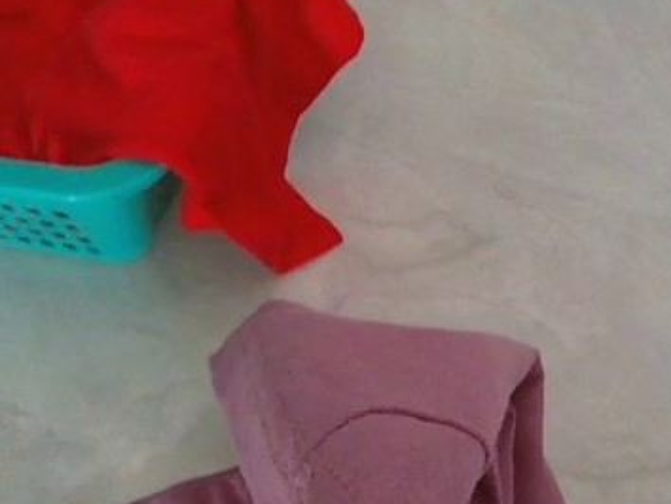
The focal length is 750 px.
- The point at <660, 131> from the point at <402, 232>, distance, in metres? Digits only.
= 0.157
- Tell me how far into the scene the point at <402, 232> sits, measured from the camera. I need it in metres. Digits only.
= 0.359
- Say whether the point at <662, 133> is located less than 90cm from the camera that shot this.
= yep
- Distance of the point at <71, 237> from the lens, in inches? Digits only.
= 12.2
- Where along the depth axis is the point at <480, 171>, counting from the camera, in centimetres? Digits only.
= 38.1
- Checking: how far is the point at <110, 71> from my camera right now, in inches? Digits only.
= 10.5
